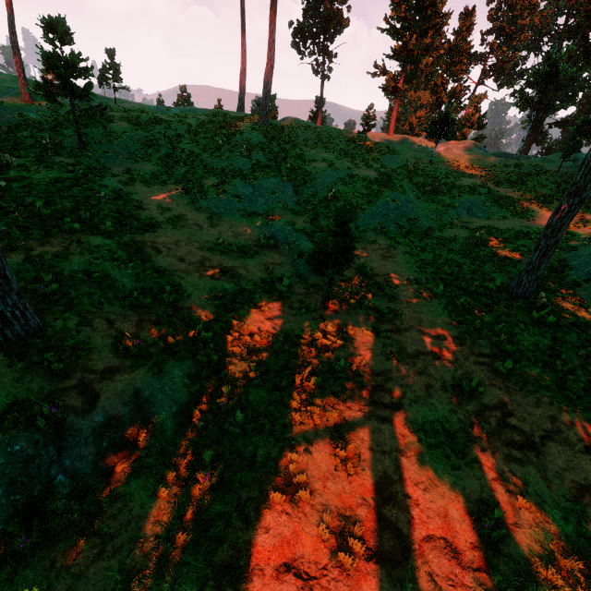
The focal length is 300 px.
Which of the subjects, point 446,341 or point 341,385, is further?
point 446,341

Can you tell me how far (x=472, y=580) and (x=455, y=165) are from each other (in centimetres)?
3508

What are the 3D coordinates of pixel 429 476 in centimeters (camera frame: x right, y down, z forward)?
(269, 363, 591)

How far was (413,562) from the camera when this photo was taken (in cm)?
475

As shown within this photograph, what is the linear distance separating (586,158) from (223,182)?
637 inches

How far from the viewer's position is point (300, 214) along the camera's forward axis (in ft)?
55.4

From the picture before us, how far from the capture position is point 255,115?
3138cm

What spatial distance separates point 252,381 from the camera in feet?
23.6

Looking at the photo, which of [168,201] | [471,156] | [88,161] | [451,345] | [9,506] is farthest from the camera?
[471,156]

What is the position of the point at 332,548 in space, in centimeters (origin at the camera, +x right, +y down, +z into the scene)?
(60, 405, 473)

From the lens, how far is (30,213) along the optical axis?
10305 millimetres

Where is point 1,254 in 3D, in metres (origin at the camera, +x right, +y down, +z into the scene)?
(-5.56, -0.78, 5.59)

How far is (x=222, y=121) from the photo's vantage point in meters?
28.6

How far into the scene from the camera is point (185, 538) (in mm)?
4500

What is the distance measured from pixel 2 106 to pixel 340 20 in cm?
3875

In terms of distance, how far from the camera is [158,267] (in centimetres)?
1027

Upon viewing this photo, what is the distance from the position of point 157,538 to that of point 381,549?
3.57 meters

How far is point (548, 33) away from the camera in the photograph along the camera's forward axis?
5431cm

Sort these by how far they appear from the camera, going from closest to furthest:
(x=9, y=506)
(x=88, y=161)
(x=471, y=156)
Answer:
1. (x=9, y=506)
2. (x=88, y=161)
3. (x=471, y=156)

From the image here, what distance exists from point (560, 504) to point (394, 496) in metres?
3.33

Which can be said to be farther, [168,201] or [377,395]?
[168,201]

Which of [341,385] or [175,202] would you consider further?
[175,202]

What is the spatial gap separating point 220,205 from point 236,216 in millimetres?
1168
